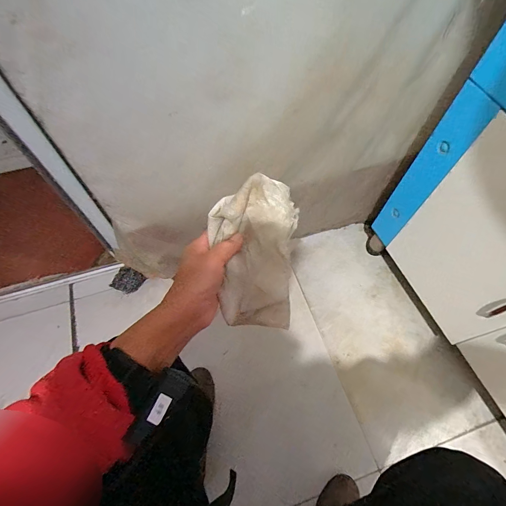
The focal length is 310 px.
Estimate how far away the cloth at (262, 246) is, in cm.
37.3
